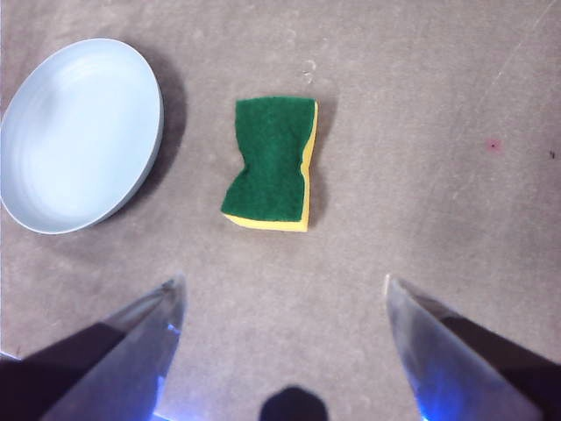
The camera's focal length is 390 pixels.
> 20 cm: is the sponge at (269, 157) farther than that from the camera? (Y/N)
Y.
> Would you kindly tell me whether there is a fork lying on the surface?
No, there is no fork on the surface.
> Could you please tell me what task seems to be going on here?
The gripper seems to be getting ready to pick up the sponge, perhaps to wipe the plate.
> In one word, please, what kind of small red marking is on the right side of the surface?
Spot
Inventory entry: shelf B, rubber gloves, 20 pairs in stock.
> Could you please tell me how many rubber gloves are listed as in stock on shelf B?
20 pairs
